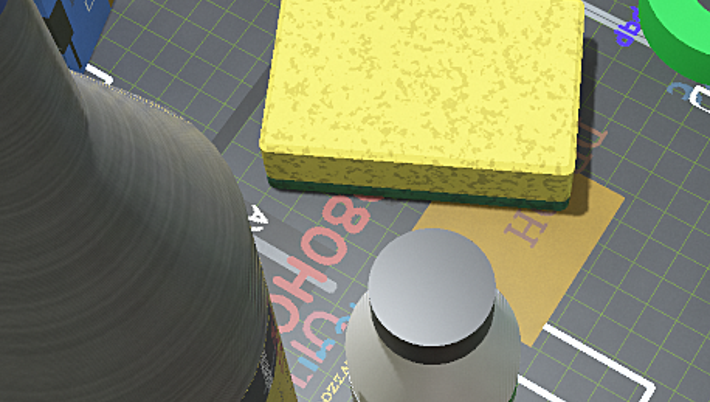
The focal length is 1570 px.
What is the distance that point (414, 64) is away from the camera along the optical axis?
50.8 centimetres

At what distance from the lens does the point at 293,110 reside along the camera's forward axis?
1.649ft

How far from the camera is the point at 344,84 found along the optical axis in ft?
1.66

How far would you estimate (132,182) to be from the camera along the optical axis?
0.28m

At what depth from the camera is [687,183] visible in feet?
1.70

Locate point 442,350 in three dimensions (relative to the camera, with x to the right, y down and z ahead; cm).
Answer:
(2.0, 3.5, 36.5)

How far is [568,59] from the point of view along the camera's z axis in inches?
19.91

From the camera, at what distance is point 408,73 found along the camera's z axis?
1.662ft

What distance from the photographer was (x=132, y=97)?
30.2 cm

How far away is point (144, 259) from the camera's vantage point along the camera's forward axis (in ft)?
0.92

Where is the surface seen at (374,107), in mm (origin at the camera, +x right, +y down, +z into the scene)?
(6, -30, 502)

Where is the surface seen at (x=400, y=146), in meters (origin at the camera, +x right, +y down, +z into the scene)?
(0.014, -0.017, 0.495)

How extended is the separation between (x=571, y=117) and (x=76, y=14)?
6.64 inches
